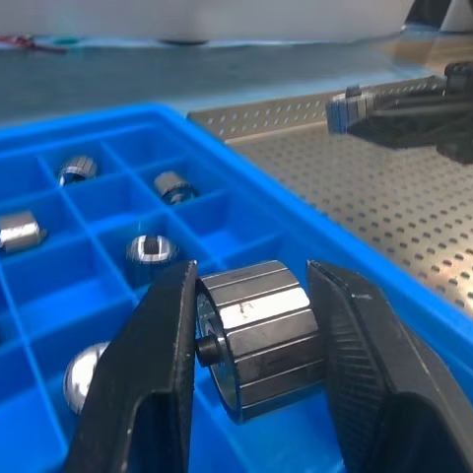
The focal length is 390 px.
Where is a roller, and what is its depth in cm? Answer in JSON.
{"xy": [262, 335], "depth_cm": 8.2}
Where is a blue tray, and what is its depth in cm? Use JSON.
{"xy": [221, 147], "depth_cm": 27.7}
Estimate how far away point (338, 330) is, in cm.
7.5
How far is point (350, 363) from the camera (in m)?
0.068
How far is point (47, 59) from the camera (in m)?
0.605
